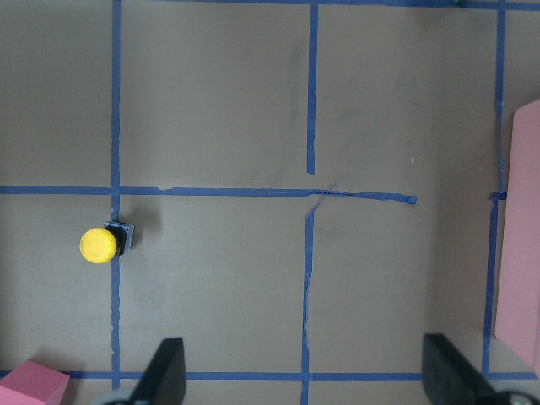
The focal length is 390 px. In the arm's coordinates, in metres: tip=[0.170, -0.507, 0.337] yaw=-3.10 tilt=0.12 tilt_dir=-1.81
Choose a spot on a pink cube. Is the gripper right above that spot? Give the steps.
Pink cube: at (32, 384)
Going straight down, the gripper lands at: (275, 252)
Error right in the image ≈ -0.290 m
Error up in the image ≈ -0.146 m
Image right, in the arm's axes = (cos(yaw), sin(yaw)) = (cos(-3.10), sin(-3.10)) = (-0.999, -0.042)
Image up, in the arm's axes = (-sin(yaw), cos(yaw)) = (0.042, -0.999)
Move = error right × image right + error up × image up = -0.290 × (-0.999, -0.042) + (-0.146) × (0.042, -0.999) = (0.284, 0.158) m
Goal = tip + move = (0.170, -0.507) + (0.284, 0.158) = (0.454, -0.349) m
Distance to move = √(0.284² + 0.158²) = 0.325 m
Lined up (within 0.02 m)? 0.325 ≥ 0.02, so no
